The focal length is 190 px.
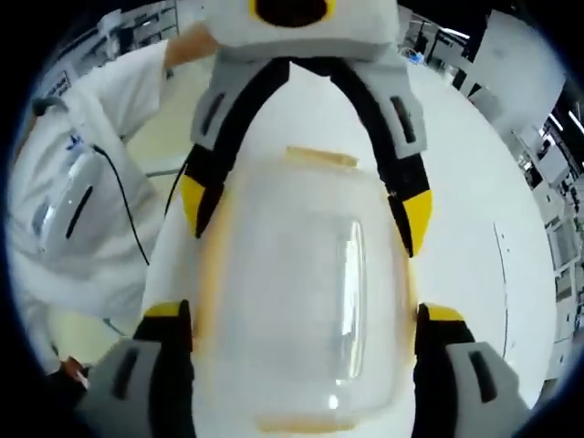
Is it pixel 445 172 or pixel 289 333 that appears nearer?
pixel 289 333

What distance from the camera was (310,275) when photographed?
0.19 metres

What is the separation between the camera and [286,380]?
0.446 feet

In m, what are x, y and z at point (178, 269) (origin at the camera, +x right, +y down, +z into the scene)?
(-0.139, 0.054, 0.179)

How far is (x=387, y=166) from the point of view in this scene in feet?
0.31

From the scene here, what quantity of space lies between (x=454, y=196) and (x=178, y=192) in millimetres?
442

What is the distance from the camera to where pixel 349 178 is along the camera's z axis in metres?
0.25

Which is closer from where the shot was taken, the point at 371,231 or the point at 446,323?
the point at 446,323

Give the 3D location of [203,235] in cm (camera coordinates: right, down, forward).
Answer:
(-11.3, 1.6, 19.9)

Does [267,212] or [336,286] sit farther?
[267,212]

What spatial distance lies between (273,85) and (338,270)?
174 mm

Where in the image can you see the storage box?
(302,401)

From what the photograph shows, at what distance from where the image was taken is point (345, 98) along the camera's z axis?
371 mm

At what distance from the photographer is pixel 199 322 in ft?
0.51

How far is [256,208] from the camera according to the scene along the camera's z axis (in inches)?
8.67

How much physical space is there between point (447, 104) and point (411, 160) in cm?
82.6

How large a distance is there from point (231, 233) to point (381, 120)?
0.597 feet

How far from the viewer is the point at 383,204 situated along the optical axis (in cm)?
23.5
